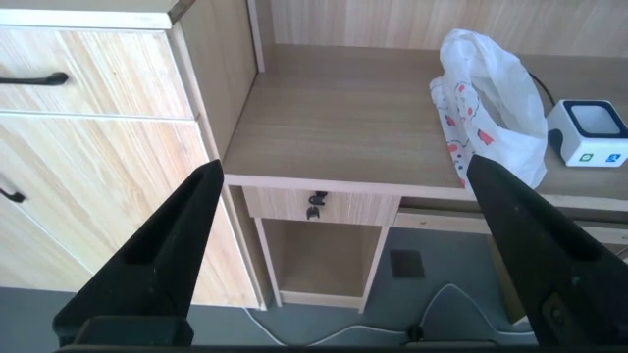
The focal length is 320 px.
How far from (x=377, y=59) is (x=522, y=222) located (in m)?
0.680

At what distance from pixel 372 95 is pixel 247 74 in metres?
0.245

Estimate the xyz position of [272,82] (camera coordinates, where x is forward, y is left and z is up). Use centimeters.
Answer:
(65.1, 8.3, 20.4)

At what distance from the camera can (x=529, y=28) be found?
676 millimetres

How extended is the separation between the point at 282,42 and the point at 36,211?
0.606m

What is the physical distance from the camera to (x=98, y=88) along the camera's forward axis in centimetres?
39.2

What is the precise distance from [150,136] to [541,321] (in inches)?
18.52

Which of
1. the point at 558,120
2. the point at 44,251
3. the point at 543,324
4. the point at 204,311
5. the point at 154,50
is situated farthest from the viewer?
the point at 204,311

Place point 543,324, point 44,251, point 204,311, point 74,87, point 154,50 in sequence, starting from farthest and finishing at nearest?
point 204,311, point 44,251, point 74,87, point 154,50, point 543,324

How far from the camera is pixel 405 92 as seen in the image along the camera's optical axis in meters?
0.633

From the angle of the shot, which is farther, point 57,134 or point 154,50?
point 57,134

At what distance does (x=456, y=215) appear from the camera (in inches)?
21.85

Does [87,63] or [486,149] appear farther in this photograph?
[486,149]

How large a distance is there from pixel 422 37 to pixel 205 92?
0.520m

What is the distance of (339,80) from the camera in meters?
0.656

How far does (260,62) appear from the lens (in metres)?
0.661

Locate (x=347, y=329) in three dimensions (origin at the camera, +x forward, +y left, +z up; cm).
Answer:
(92.5, -10.0, -42.2)

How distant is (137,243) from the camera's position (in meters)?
0.085

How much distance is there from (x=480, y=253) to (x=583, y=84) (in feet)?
1.953

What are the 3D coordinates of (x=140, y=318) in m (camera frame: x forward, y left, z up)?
(0.066, 0.035, -0.028)

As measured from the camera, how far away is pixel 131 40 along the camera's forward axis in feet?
1.130

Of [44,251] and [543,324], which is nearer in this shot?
[543,324]

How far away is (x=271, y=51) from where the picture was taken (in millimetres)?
715
